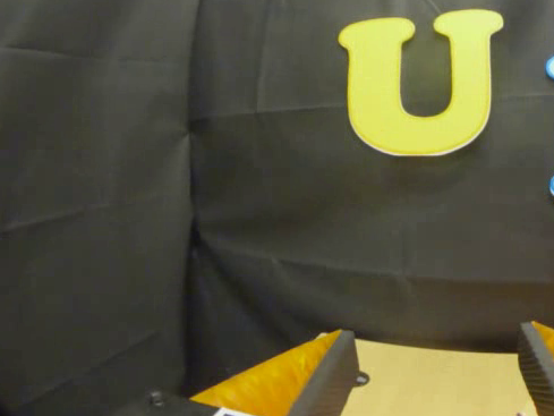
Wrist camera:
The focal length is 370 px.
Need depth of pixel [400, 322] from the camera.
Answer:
Approximately 0.735 m.
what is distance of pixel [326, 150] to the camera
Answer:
Estimated at 0.813 m.
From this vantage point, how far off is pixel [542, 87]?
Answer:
It's 0.513 m away.
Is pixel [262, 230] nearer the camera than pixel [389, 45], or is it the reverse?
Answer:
I'd say pixel [389, 45].
